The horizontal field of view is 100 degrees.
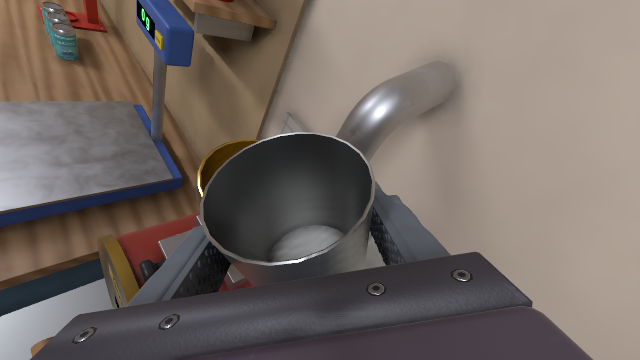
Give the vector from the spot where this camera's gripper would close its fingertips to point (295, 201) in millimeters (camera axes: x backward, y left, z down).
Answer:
(-11, 5, -2)

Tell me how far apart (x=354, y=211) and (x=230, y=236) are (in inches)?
3.01

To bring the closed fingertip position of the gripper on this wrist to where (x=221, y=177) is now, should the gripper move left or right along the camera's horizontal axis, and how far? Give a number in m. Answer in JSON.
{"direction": "left", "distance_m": 0.040}

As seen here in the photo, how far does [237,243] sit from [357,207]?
2.93 inches

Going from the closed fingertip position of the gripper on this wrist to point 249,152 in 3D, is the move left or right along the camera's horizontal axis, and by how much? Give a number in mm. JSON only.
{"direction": "left", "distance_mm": 28}

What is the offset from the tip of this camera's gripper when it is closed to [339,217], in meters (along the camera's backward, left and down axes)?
(-0.012, -0.027, 0.010)

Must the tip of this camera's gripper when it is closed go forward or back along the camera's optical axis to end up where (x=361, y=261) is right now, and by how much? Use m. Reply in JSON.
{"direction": "back", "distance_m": 0.042}

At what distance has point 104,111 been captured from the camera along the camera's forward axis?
0.835 meters

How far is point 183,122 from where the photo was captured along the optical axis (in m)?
0.988

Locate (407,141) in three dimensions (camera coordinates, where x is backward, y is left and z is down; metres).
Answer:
(-0.422, -0.136, -0.060)

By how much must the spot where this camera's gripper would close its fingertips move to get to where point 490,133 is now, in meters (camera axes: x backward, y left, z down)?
(-0.159, -0.228, -0.076)

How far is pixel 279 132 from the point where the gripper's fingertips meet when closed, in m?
0.458

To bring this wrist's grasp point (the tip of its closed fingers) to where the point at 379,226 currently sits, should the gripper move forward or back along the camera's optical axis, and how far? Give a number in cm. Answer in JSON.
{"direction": "back", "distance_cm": 5.7}

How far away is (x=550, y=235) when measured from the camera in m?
0.322

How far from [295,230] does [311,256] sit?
0.368ft

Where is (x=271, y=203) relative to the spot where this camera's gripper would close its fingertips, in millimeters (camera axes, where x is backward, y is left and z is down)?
(-2, 20, -1)

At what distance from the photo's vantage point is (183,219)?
0.380 m

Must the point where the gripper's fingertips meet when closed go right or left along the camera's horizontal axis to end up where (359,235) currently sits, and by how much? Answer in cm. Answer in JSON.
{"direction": "right", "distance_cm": 3.0}

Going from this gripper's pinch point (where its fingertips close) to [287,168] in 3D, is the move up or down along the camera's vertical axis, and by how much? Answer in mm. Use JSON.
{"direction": "up", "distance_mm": 24}

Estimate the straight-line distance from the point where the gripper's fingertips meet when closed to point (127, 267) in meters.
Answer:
0.222
